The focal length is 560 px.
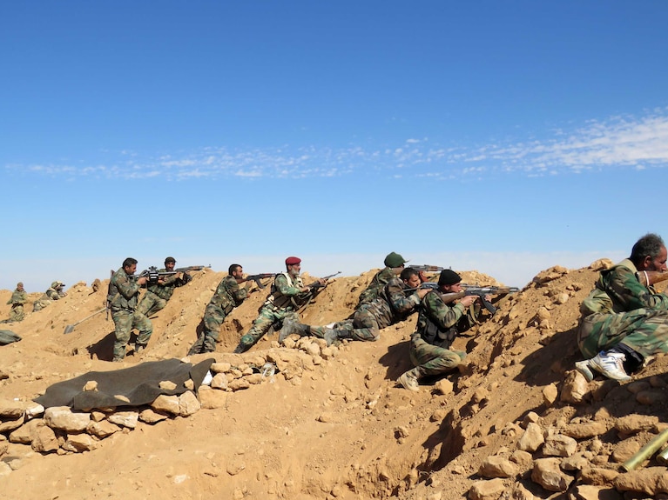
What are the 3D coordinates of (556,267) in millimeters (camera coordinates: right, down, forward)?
(2824, 224, 7074)

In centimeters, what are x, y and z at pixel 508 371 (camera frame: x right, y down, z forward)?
(167, 117, 535)

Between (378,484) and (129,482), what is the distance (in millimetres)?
2435

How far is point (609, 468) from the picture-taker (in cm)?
328

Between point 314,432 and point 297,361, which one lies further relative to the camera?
point 297,361

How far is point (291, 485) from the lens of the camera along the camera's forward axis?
17.8 feet

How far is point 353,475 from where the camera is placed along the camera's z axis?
5.31 metres

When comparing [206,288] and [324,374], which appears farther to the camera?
[206,288]

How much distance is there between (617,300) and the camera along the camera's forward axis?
15.8 feet

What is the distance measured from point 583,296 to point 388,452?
271cm

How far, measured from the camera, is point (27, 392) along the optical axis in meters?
7.63

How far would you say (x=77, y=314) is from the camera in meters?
16.6

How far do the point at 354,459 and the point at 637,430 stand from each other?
2754 mm

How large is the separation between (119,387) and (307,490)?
296cm

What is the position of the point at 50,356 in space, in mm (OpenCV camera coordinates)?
(-4806, 1807, 9410)

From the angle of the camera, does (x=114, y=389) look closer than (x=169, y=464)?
No

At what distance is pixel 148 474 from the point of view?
5.53 metres

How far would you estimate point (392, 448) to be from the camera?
5365 mm

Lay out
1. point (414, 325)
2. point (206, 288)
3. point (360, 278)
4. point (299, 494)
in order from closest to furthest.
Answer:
1. point (299, 494)
2. point (414, 325)
3. point (360, 278)
4. point (206, 288)

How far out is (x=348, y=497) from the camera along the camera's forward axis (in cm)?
527

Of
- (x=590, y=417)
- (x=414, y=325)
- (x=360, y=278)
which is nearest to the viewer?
(x=590, y=417)

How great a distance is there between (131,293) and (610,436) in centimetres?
945

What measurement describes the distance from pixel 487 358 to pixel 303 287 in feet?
16.9
